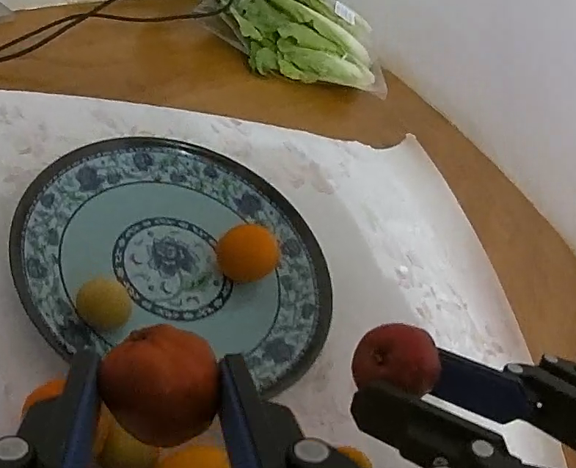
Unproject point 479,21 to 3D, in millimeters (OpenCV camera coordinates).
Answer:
(302, -300, 570)

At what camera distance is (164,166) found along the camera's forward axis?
0.897ft

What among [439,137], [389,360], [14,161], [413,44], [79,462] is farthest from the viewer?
[413,44]

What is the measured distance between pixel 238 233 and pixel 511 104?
0.549 metres

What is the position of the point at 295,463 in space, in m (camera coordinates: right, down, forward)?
(0.004, 0.042, 0.076)

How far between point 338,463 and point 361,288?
22.4cm

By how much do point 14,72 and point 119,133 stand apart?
0.114 metres

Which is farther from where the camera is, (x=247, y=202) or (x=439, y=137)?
(x=439, y=137)

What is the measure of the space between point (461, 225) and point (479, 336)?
108 mm

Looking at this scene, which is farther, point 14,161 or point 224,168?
point 224,168

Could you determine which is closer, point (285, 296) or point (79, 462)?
point (79, 462)

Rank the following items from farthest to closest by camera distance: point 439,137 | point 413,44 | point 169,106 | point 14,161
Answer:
point 413,44 > point 439,137 > point 169,106 > point 14,161

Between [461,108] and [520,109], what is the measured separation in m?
0.097

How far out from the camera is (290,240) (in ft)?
0.916

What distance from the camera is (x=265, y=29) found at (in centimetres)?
46.4

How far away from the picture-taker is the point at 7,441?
2.55 inches

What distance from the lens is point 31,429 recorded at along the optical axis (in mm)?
73

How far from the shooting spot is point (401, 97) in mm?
616

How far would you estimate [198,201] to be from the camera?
27.3 cm

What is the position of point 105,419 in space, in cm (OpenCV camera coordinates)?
(-6.6, 7.1, 15.1)

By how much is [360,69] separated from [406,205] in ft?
0.629

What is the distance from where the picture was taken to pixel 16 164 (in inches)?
9.17

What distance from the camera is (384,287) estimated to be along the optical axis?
30.9cm
